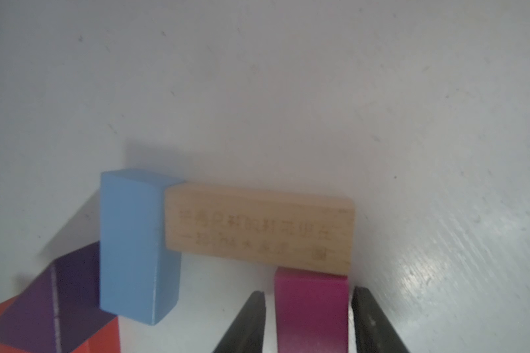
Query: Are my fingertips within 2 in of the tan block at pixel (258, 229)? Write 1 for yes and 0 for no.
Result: 1
